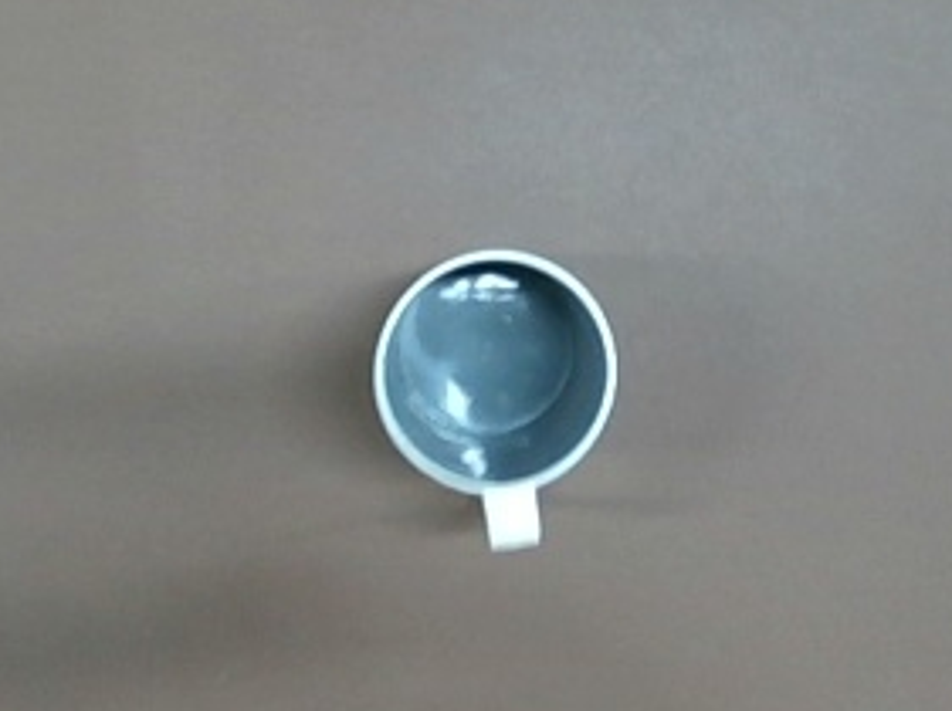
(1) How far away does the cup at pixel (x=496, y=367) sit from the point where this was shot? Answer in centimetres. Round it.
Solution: about 53 centimetres
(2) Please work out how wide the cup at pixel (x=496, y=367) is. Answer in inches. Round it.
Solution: about 4 inches
